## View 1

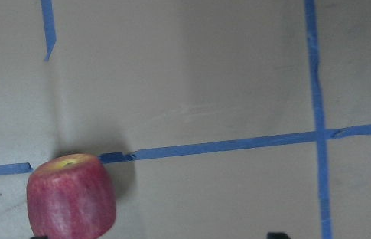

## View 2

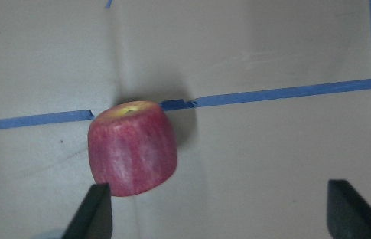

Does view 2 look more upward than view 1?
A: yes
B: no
B
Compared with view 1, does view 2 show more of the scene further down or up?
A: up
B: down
B
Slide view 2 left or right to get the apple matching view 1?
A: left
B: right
A
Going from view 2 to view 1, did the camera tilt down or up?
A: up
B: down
A
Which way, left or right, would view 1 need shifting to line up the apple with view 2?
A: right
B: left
A
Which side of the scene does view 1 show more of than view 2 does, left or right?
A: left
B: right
B
